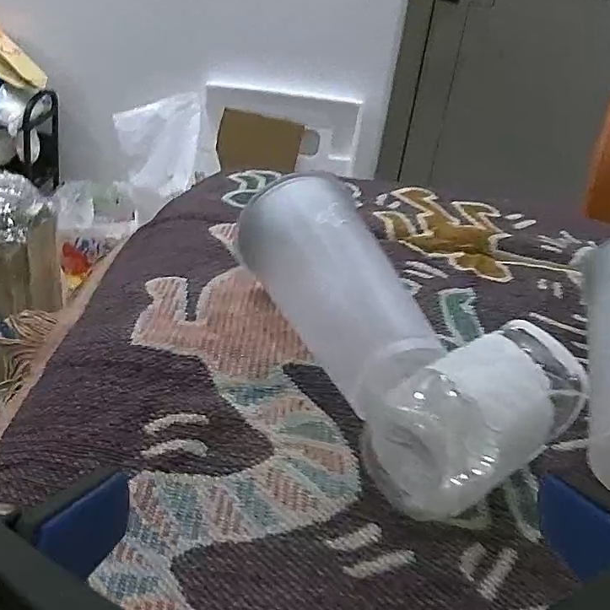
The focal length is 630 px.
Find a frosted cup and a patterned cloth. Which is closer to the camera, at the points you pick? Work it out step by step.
Frosted cup: pixel (307, 241), depth ≈ 35.1 cm
Patterned cloth: pixel (260, 531), depth ≈ 25.9 cm
Depths: 25.9 < 35.1
Closer to the camera: patterned cloth
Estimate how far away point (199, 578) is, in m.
0.23
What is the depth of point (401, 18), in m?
1.60
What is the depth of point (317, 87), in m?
1.72
